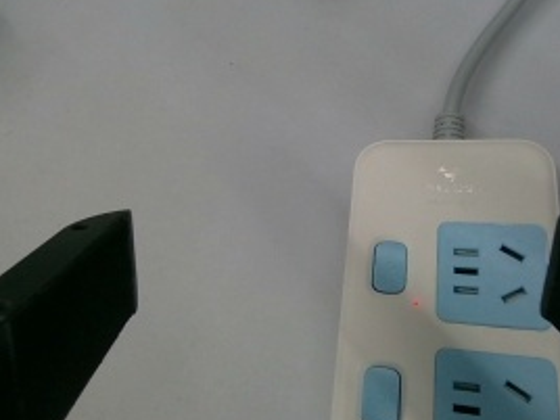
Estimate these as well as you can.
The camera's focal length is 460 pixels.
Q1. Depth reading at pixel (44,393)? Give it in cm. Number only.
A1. 6.7

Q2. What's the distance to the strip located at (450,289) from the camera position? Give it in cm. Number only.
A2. 14.5

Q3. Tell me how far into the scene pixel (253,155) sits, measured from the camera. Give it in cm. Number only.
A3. 22.0

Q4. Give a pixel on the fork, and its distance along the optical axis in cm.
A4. fork not found

